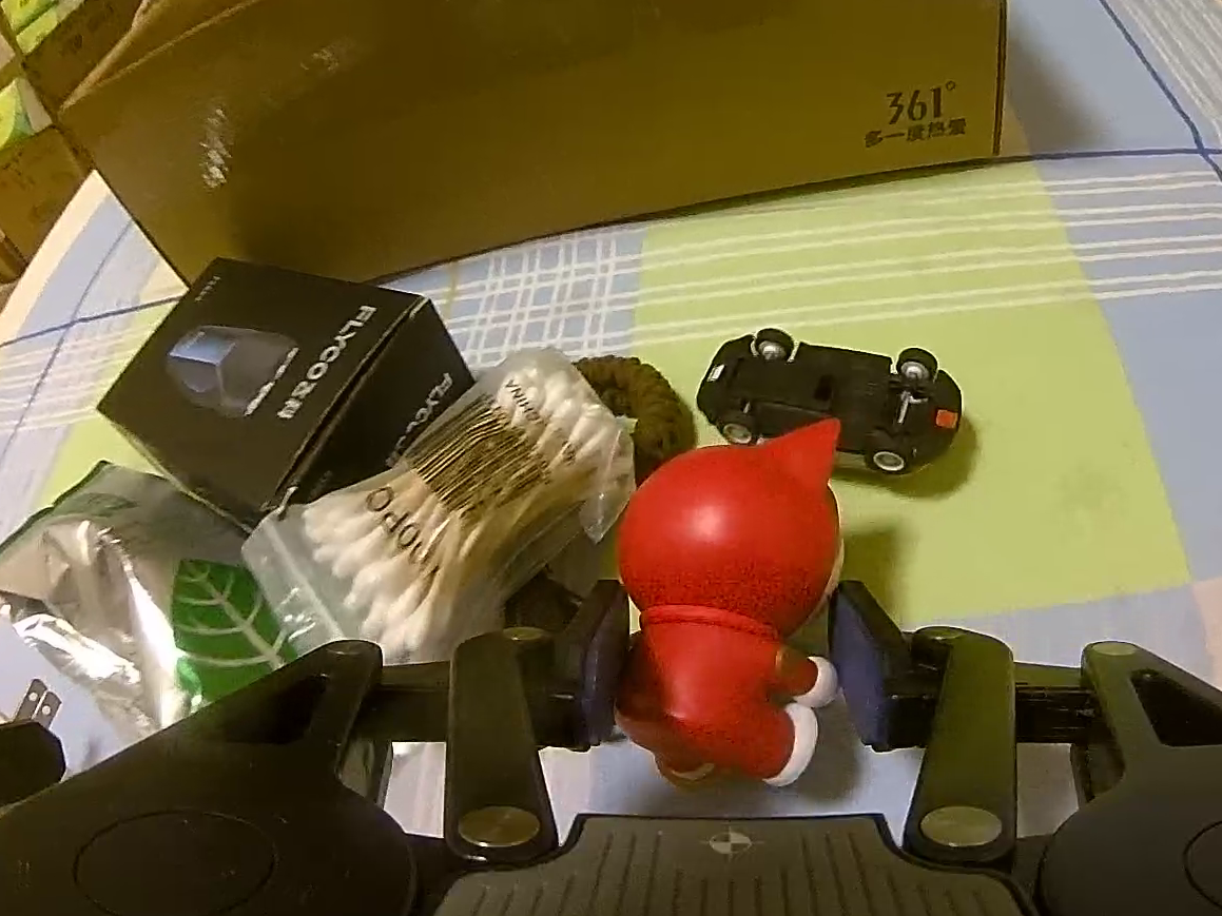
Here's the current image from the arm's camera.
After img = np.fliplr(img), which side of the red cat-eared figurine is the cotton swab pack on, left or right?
Right
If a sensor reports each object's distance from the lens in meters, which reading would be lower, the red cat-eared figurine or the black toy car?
The red cat-eared figurine
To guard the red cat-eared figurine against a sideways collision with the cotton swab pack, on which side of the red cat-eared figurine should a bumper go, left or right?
Left
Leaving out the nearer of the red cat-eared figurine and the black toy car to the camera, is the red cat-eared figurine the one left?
No
